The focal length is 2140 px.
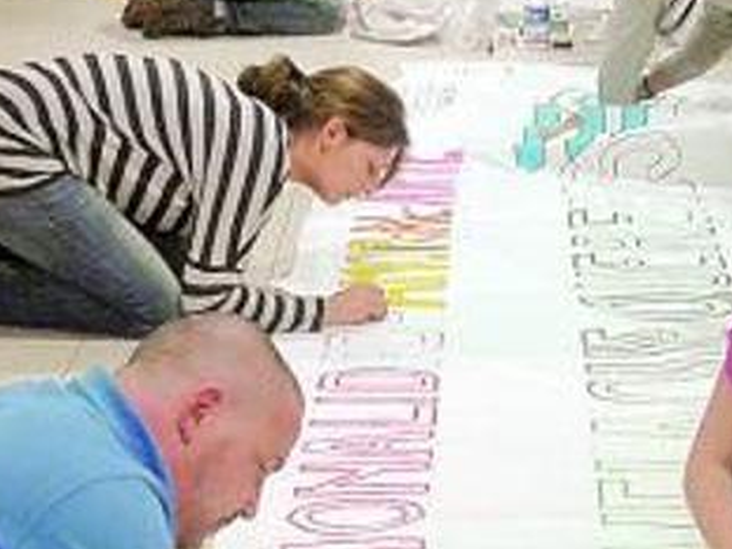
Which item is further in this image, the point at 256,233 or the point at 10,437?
the point at 256,233

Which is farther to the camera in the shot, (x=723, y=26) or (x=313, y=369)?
(x=723, y=26)

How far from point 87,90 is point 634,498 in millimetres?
1027

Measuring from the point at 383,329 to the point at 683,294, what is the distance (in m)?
0.48

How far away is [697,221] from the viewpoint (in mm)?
3639

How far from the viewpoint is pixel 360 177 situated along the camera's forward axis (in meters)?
3.08

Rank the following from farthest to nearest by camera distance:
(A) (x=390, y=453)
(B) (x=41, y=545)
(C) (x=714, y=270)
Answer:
(C) (x=714, y=270)
(A) (x=390, y=453)
(B) (x=41, y=545)

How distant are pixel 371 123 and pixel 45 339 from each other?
23.6 inches

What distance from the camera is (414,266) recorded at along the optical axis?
3439 mm

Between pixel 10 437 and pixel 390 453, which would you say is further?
pixel 390 453

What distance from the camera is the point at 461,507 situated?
253 cm

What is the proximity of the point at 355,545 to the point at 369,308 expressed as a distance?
0.77m

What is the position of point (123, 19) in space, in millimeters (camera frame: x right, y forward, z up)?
(-592, 5376, 627)

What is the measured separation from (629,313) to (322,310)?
460 millimetres

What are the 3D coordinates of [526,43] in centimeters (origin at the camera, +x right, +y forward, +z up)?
(37, 497, 54)

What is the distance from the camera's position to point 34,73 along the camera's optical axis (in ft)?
10.2

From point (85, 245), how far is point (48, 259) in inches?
3.2

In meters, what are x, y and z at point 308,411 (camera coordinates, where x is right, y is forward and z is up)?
(-0.07, 2.82, -0.18)

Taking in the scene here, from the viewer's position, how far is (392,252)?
11.5 ft

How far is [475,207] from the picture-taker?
374 cm

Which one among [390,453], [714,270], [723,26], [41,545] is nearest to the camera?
[41,545]

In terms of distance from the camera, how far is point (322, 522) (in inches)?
98.1

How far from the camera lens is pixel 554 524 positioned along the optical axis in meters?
2.49
